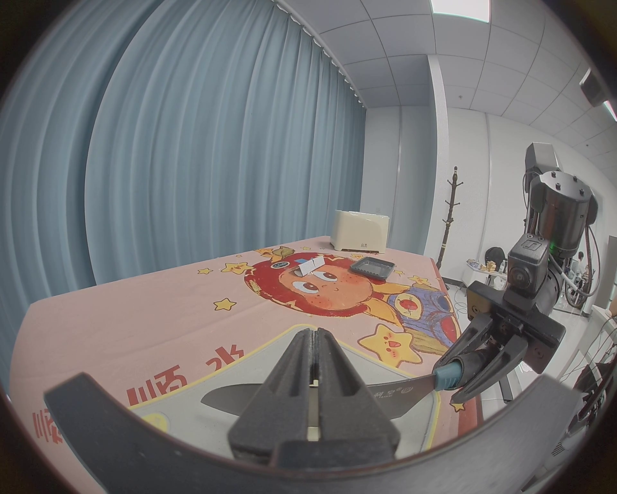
### Find the distance between the point at (373, 266) and the camera.
about 47.4 centimeters

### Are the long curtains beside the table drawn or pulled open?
Drawn closed

### What distance is the coat stand at (450, 217) from the camera at?
about 196.6 centimeters

### Let me know whether the cream toaster at (360, 232) is farther from the camera than 110 centimeters. Yes or no?
no

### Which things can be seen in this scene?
There is a table with a cartoon-print cloth, a toaster, a knife, a cutting board, a dark tray, a robot arm, curtains and a coat stand.

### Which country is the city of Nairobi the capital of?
Nairobi is the capital of Kenya.

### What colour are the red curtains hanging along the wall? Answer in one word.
Blue

